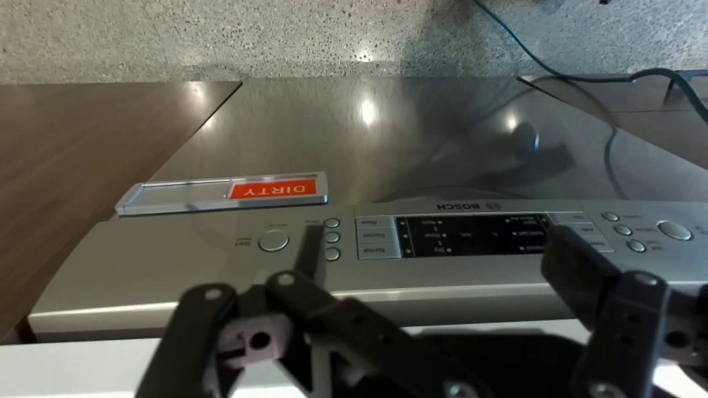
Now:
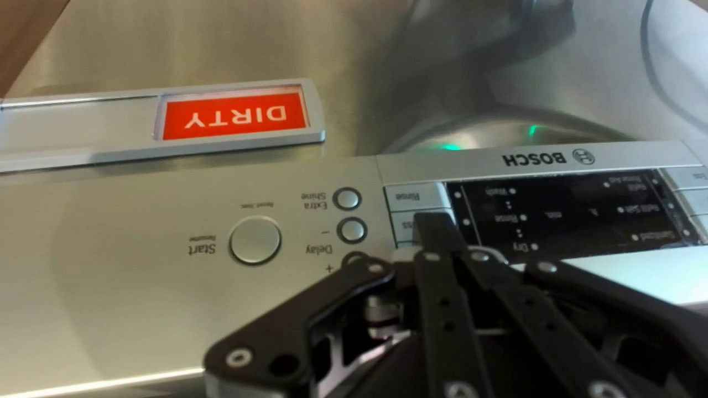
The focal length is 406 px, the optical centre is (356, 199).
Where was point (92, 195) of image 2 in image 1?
[187, 221]
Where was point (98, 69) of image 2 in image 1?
[197, 172]
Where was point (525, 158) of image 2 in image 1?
[452, 206]
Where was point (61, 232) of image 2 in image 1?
[168, 237]
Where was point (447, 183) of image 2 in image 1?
[396, 217]
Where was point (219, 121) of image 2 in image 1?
[263, 192]
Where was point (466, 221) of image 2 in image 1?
[405, 235]
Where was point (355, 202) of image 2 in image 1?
[336, 224]
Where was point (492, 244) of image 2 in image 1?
[421, 247]
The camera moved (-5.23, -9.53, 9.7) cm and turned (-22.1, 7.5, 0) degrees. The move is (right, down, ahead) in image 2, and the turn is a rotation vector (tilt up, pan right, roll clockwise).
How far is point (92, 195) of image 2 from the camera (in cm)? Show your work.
Same point in image 1: (187, 221)
Lens distortion: small
With the camera's turn undone = (187, 221) rotated by (22.1, -7.5, 0) degrees = (108, 55)
Shift in y = 55 - 195 = -140 px
Pixels from centre = 55 - 199 = -144 px
Depth = (focal length · move down - pixels from centre · move ahead) / shift = (406 · (-9.53) - (-144) · 9.7) / (-140) = (-3869.18 - (-1396.8)) / (-140) = -2472.38 / (-140) = 17.7 cm
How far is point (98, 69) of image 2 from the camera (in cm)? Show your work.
Same point in image 1: (197, 172)
Lens distortion: small
With the camera's turn undone = (197, 172) rotated by (22.1, -7.5, 0) degrees = (109, -7)
Shift in y = -7 - 69 = -76 px
Pixels from centre = -7 - 199 = -206 px
Depth = (focal length · move down - pixels from centre · move ahead) / shift = (406 · (-9.53) - (-206) · 9.7) / (-76) = (-3869.18 - (-1998.2)) / (-76) = -1870.98 / (-76) = 24.6 cm
